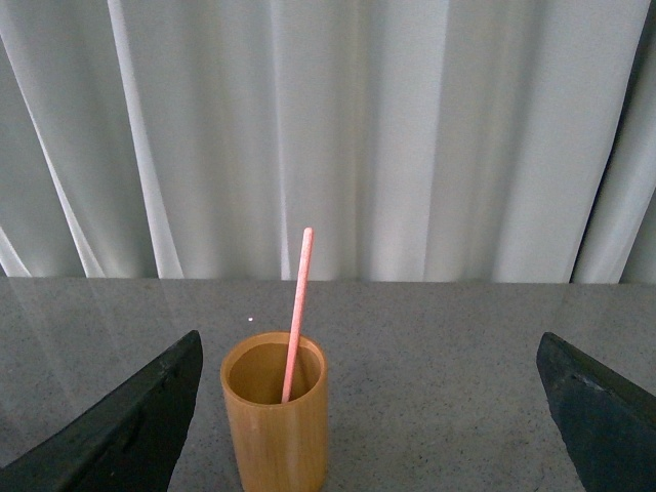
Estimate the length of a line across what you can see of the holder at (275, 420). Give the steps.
Real size ≈ 7.4 cm
Opposite edges: (227, 413), (326, 411)
Apparent size = √((326 - 227)² + (413 - 411)²) = 99 px
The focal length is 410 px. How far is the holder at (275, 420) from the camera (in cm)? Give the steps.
Depth = focal length × real size / apparent size = 410 × 7.4 / 99 = 30.6 cm
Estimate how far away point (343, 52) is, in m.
0.496
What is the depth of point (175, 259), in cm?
64.5
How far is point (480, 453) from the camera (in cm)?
38.8
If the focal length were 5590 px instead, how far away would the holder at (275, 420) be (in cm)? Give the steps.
Depth = focal length × real size / apparent size = 5590 × 7.4 / 99 = 417.8 cm
